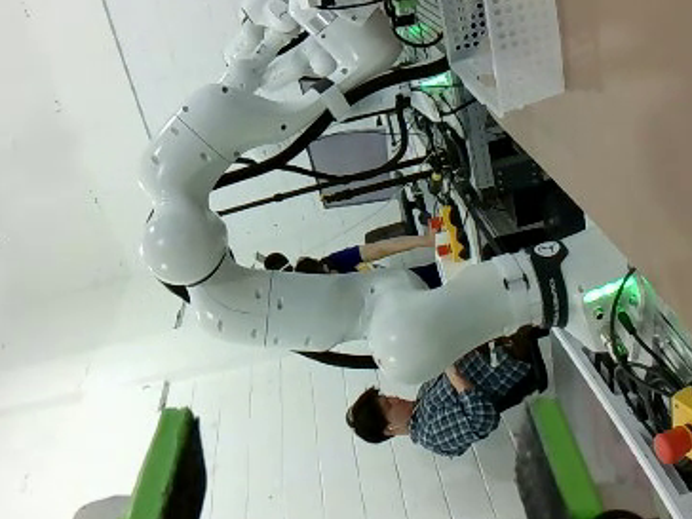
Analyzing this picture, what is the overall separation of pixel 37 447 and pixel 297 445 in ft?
4.83

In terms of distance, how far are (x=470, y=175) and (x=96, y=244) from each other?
3.43m

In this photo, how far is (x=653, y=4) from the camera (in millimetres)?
437

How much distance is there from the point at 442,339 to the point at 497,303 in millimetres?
90

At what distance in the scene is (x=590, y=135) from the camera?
63.5 centimetres

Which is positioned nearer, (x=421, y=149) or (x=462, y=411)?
(x=421, y=149)

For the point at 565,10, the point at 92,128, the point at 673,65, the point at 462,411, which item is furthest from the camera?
the point at 92,128

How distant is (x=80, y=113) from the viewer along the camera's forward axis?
13.828 ft

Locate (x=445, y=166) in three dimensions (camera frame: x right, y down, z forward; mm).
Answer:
(332, -308, 2262)

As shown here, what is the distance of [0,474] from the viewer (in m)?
3.28

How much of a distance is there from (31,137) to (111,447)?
2.13 m

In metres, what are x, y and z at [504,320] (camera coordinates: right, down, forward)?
(0.217, 0.083, 0.924)

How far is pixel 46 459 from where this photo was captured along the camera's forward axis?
3.36m

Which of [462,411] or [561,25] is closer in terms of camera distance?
[561,25]

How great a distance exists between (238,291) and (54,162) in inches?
154.60

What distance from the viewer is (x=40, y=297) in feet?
15.64

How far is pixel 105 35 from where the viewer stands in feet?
13.20

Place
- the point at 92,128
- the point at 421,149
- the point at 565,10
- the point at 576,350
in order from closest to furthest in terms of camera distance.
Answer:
the point at 565,10 → the point at 576,350 → the point at 421,149 → the point at 92,128

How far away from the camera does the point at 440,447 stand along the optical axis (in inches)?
116.62

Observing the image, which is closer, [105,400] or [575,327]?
[575,327]

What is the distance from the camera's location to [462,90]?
6.183ft

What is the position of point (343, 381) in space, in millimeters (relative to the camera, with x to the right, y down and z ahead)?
(-14, 651, 3657)

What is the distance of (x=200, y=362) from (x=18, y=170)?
1.83 m
